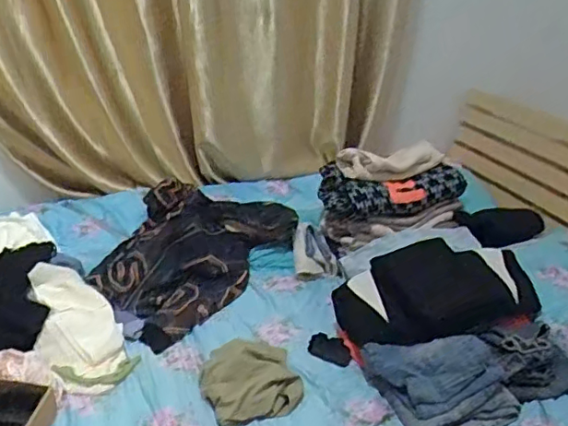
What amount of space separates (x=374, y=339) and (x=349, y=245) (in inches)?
13.33

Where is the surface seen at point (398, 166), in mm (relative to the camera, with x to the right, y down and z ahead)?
(350, -143, 1755)

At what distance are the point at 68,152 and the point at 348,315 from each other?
1016 millimetres

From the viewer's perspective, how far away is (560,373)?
123.8cm

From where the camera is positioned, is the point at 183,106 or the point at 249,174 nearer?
the point at 183,106

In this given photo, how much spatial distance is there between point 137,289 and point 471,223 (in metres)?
1.04

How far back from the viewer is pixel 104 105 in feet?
5.65

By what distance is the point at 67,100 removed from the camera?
1.68 meters

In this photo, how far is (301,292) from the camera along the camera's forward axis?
62.65 inches

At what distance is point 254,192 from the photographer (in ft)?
6.19

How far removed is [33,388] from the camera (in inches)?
45.50

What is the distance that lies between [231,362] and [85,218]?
735mm

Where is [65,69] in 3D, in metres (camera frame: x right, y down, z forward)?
(-0.646, -0.425, 1.640)

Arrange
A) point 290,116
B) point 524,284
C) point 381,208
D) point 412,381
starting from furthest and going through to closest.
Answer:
point 290,116 > point 381,208 > point 524,284 > point 412,381

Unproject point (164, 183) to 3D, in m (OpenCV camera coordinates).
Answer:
(-0.356, -0.089, 1.666)

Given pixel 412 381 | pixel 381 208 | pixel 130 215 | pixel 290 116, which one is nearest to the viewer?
pixel 412 381

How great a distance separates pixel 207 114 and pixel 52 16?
536mm

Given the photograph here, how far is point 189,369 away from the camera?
4.365ft

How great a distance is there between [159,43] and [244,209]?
1.918 ft

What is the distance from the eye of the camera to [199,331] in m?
1.45

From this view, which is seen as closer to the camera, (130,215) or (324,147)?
(130,215)

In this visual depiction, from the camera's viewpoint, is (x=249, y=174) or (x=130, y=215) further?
(x=249, y=174)

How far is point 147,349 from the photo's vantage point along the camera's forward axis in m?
1.38
